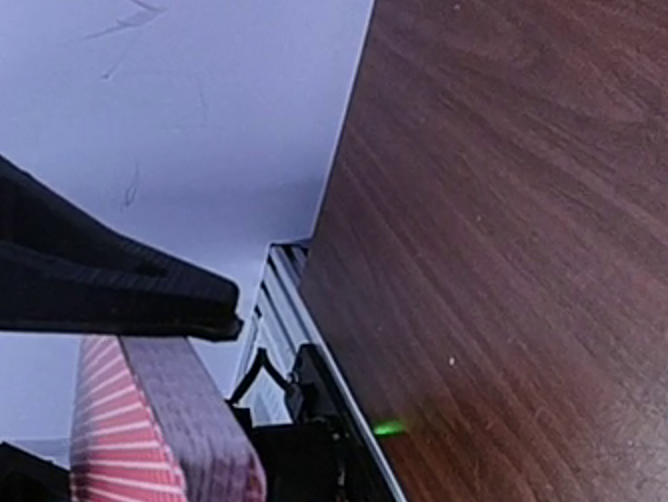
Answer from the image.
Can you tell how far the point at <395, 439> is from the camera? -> 43.5 cm
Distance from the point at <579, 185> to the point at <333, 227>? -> 25.6 cm
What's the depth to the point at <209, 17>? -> 48.4 cm
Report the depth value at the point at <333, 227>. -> 52.5 cm
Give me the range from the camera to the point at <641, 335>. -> 26.2 cm
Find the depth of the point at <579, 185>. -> 29.6 cm
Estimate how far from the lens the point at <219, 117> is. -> 53.8 cm
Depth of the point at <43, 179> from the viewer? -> 51.6 cm
